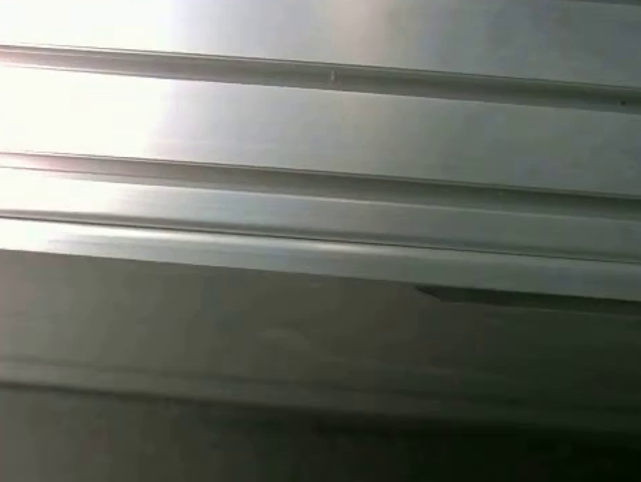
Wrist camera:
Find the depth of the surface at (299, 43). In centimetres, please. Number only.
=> 20.6
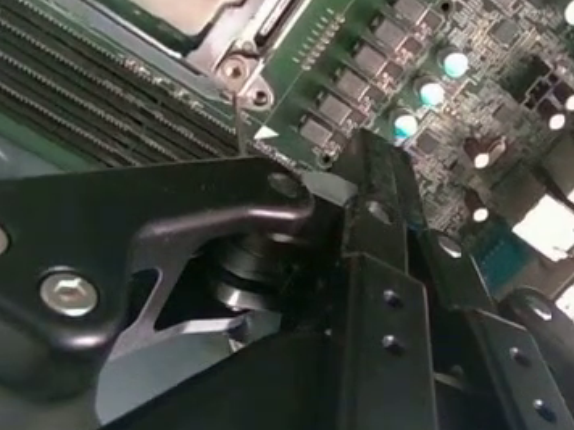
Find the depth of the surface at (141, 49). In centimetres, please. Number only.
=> 21.6
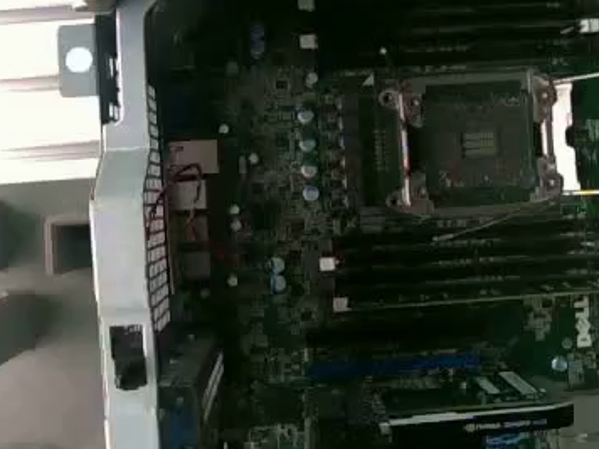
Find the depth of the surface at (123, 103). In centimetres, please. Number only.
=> 21.8
